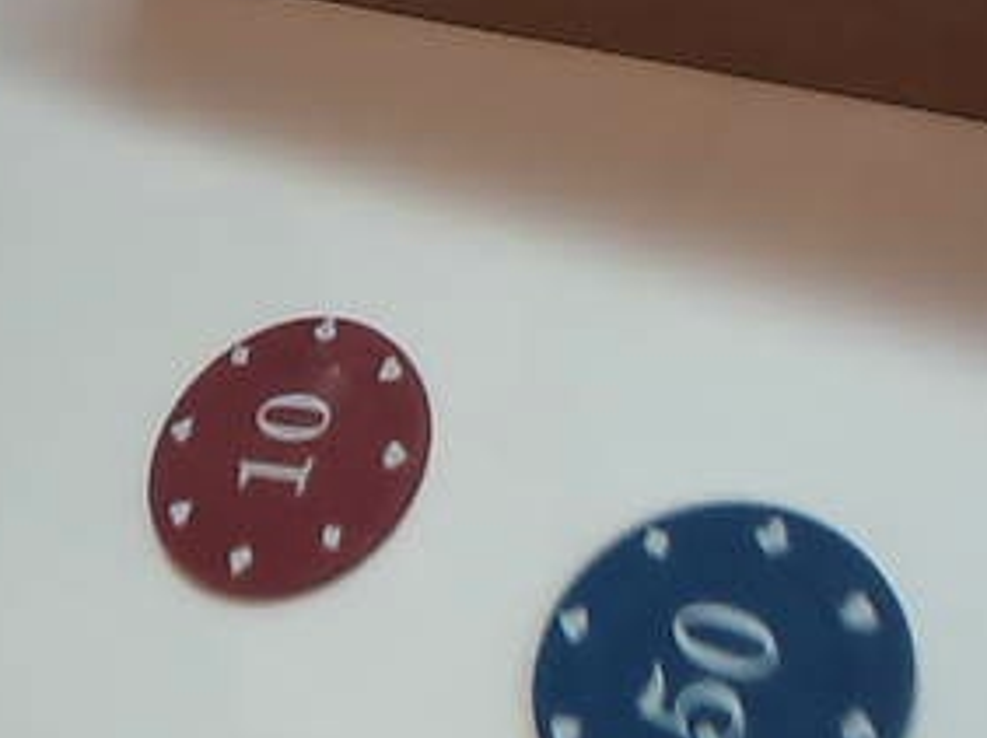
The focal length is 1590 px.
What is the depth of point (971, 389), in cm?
16.6
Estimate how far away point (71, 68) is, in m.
0.250
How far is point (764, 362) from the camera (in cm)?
17.7
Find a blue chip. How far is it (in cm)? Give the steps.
Pixel: (726, 669)
Endpoints: (537, 682), (915, 682)
Apparent size = 915 - 537 = 378 px
Physical size ~ 3.8 cm
Depth = focal length * physical size / apparent size = 1590 * 3.8 / 378 = 16.0 cm
